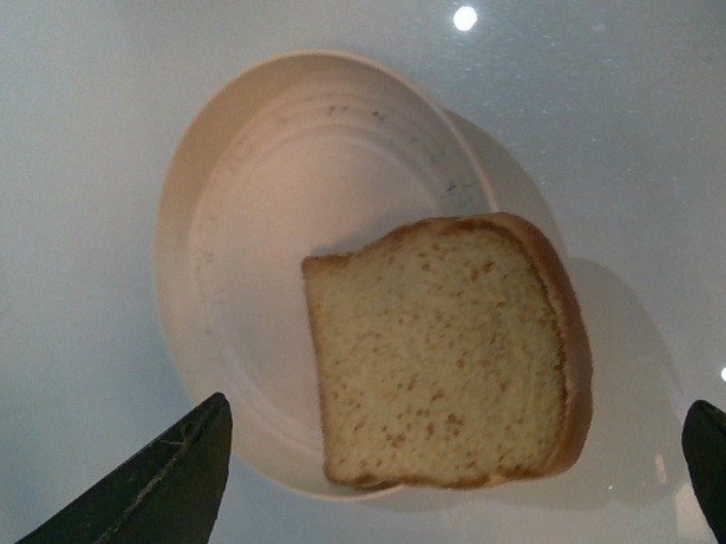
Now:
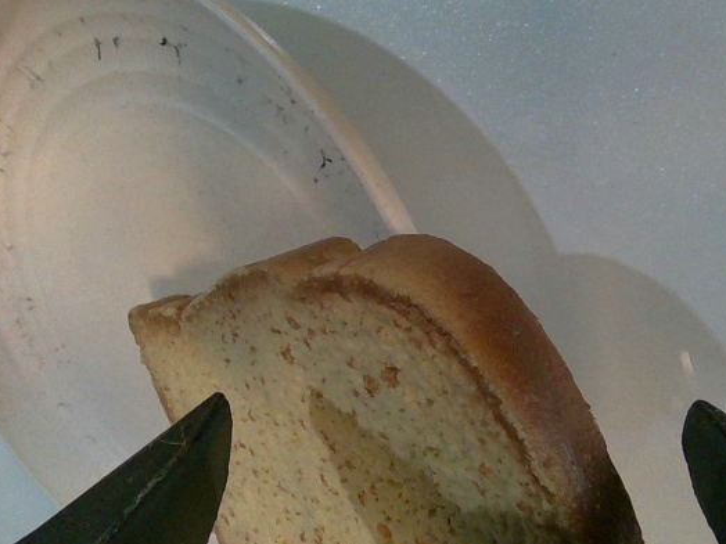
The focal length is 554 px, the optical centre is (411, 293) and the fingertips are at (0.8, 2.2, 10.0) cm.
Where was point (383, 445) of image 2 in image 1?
[472, 308]
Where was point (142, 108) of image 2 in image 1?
[344, 145]
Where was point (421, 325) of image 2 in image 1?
[509, 239]
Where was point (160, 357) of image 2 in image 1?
[320, 285]
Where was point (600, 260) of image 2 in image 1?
[591, 263]
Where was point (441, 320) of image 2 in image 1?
[518, 236]
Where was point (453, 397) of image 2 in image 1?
[518, 272]
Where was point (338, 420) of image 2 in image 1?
[449, 299]
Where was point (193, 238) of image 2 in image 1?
[352, 223]
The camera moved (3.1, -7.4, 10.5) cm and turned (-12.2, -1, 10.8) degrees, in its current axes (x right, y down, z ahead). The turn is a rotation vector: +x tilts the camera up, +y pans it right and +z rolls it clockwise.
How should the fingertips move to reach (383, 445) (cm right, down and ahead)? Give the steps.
Same point in image 1: (472, 308)
Lens distortion: small
With the camera's turn undone = (472, 308) rotated by (12.2, 1, -10.8) degrees = (474, 176)
Parallax in y = 176 − 445 = -269 px
Pixels from centre = 176 − 293 = -117 px
Depth = (focal length × move down − pixels from centre × move ahead) ÷ parallax = (554 × (-7.4) − (-117) × 10.5) ÷ (-269) = (-4099.6 − (-1228.5)) ÷ (-269) = -2871.1 ÷ (-269) = 10.7 cm
Right of the camera = (x − centre x) × depth ÷ focal length = (383 − 411) × 10.7 ÷ 554 = -0.5 cm
Down from the camera = (y − centre y) × depth ÷ focal length = (445 − 293) × 10.7 ÷ 554 = 2.9 cm
Offset = (right, down, depth) − fingertips = (-0.5, 2.9, 10.7) − (0.8, 2.2, 10.0) = (-1.3, 0.7, 0.7) cm
If I closed now, would that point be between the fingertips? yes
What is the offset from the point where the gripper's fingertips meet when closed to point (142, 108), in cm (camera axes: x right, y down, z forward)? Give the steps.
Same point in image 1: (344, 145)
Lens distortion: small
With the camera's turn undone = (344, 145) rotated by (12.2, 1, -10.8) degrees = (308, 26)
Parallax in x = 308 − 142 = 166 px
Pixels from centre = 308 − 411 = -103 px
Depth = (focal length × move right − pixels from centre × move ahead) ÷ parallax = (554 × 3.1 − (-103) × 10.5) ÷ 166 = (1717.4 − (-1081.5)) ÷ 166 = 2798.9 ÷ 166 = 16.9 cm
Right of the camera = (x − centre x) × depth ÷ focal length = (142 − 411) × 16.9 ÷ 554 = -8.2 cm
Down from the camera = (y − centre y) × depth ÷ focal length = (108 − 293) × 16.9 ÷ 554 = -5.6 cm
Offset = (right, down, depth) − fingertips = (-8.2, -5.6, 16.9) − (0.8, 2.2, 10.0) = (-9.0, -7.8, 6.9) cm
If I closed now, would that point be between the fingertips? no
